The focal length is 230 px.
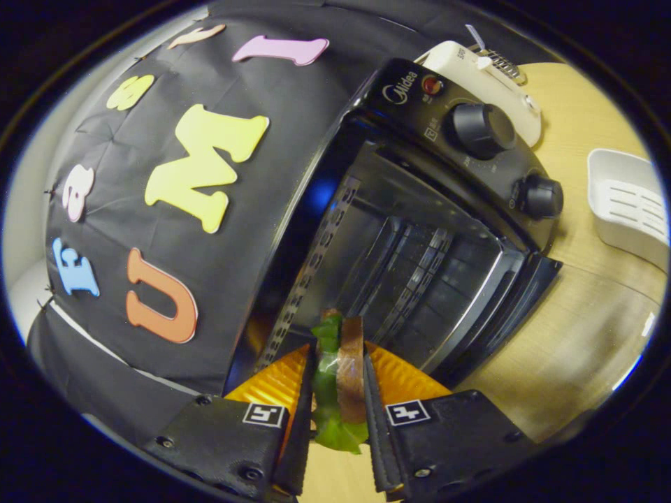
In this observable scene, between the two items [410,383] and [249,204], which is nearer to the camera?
[410,383]

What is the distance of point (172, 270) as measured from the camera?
503 mm

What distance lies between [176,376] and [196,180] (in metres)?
0.802

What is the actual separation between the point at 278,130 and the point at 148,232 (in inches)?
19.08

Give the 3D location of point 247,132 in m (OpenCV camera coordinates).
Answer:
(-0.215, -0.340, 0.451)

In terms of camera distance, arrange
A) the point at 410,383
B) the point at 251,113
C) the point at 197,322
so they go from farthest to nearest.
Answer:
1. the point at 197,322
2. the point at 251,113
3. the point at 410,383

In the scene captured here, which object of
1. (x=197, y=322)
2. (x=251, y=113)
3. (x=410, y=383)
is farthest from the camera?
(x=197, y=322)

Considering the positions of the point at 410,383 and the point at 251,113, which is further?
the point at 251,113

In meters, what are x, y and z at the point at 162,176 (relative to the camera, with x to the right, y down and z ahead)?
(-0.480, -0.244, 0.448)

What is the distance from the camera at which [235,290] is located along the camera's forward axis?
0.537m

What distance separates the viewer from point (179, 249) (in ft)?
1.643

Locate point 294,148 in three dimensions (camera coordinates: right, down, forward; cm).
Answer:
(-9.6, -28.1, 47.5)

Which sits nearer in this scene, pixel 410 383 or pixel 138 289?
pixel 410 383

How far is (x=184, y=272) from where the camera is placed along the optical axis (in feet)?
1.676

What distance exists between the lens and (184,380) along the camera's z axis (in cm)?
56.4

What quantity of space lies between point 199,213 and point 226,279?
0.211m

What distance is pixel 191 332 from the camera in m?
0.534

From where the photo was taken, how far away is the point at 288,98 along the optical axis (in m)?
0.427

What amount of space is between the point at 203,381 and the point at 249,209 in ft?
2.354

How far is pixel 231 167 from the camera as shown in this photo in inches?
18.70

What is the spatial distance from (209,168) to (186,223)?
176 mm

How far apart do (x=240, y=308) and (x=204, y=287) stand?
122 millimetres

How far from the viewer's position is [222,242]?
516 millimetres
